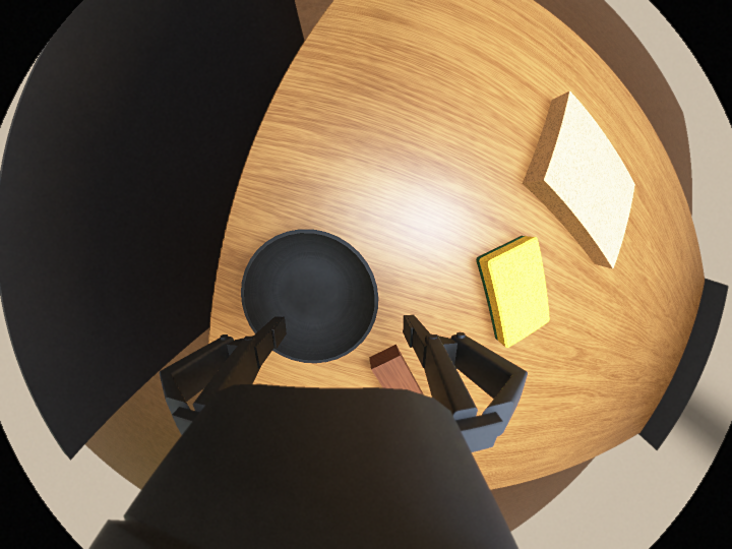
* **depth reading for the sponge @ x=514, y=289:** 21 cm
* **the block @ x=393, y=370 distance to camera:** 22 cm
* **the bowl @ x=311, y=294 depth:** 22 cm
* **Euclidean the sponge @ x=514, y=289–point x=448, y=199:** 11 cm
* **the box @ x=582, y=180 depth estimate:** 18 cm
* **3D dist the box @ x=582, y=180 to the bowl @ x=311, y=294:** 31 cm
